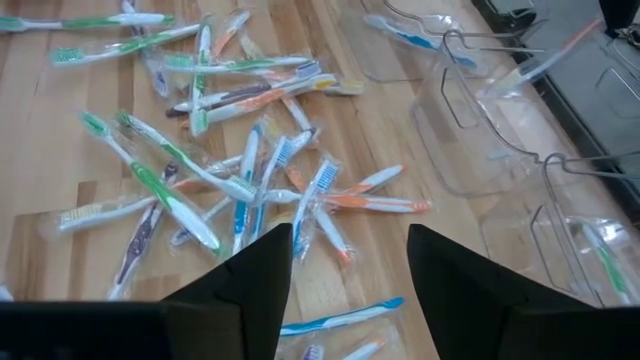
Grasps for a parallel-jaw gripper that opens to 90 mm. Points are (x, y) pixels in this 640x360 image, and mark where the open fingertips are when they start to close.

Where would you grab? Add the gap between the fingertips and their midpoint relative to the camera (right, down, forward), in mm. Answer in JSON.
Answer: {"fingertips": [[342, 300], [353, 338]], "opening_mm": 32, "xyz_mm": [24, 119, 282]}

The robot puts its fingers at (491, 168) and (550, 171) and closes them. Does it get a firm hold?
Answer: No

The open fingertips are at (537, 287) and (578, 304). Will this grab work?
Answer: Yes

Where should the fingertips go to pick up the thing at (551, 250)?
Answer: [[511, 230], [575, 237]]

